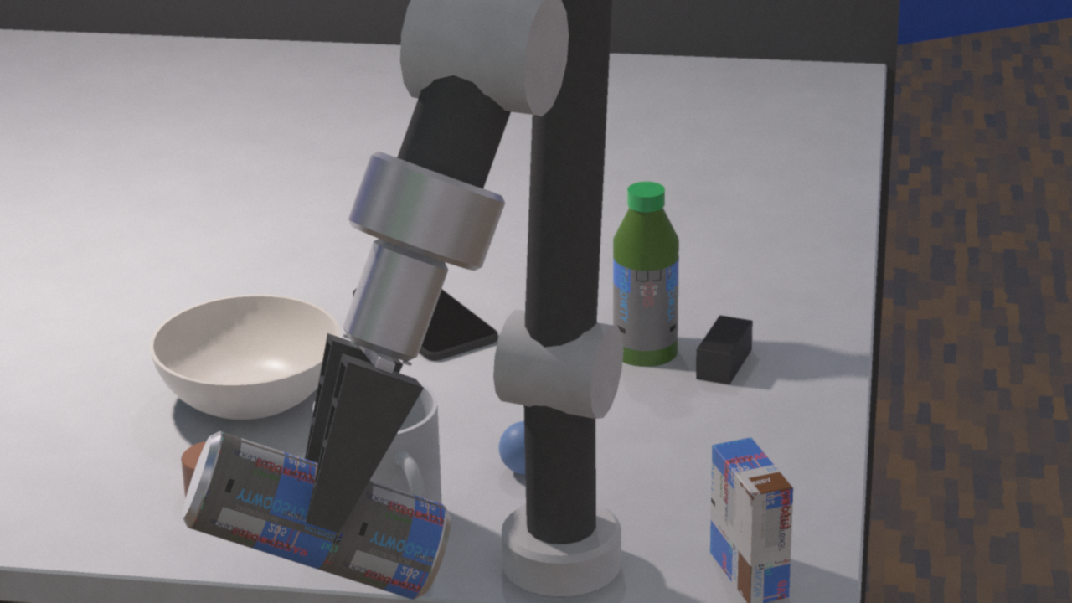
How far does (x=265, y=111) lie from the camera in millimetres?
2379

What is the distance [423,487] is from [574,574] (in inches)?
4.72

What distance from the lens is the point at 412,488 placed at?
159.8 cm

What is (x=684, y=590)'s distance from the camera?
1.613 metres

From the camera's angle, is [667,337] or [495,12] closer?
[495,12]

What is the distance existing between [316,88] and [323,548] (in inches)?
50.24

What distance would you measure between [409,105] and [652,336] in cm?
60.0

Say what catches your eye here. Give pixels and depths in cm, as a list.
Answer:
- box (751, 520): 156.2 cm

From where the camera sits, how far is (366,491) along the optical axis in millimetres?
1223

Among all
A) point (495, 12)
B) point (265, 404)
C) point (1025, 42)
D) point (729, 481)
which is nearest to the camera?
point (495, 12)

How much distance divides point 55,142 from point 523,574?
921 millimetres

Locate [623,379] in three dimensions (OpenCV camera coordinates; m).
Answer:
(0.070, 0.063, 1.876)

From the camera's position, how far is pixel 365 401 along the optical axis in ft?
3.860

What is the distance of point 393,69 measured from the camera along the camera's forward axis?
2474mm

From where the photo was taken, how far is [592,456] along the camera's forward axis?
1587 mm

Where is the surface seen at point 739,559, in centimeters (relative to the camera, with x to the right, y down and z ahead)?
(13.9, 17.7, 159.8)

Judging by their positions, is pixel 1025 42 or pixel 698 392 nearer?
pixel 698 392

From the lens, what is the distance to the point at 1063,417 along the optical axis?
3347 millimetres
